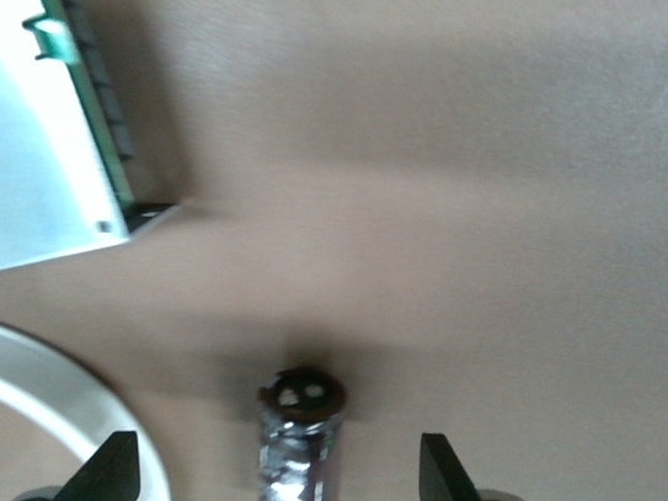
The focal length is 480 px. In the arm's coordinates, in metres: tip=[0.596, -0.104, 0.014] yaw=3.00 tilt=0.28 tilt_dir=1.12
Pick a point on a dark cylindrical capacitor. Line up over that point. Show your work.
Dark cylindrical capacitor: pixel (303, 401)
Going straight down, the gripper lands at: (279, 458)
Error right in the image ~ 0.009 m
Error up in the image ~ 0.023 m
Image right, in the arm's axes = (cos(yaw), sin(yaw)) = (cos(3.00), sin(3.00)) = (-0.990, 0.141)
Image up, in the arm's axes = (-sin(yaw), cos(yaw)) = (-0.141, -0.990)
Move = error right * image right + error up * image up = 0.009 * (-0.990, 0.141) + 0.023 * (-0.141, -0.990) = (-0.012, -0.022) m
Goal = tip + move = (0.596, -0.104) + (-0.012, -0.022) = (0.584, -0.126) m
Length of the move = sqrt((-0.012)**2 + (-0.022)**2) = 0.025 m
Lined up before moving (within 0.02 m)? 0.025 >= 0.02, so no
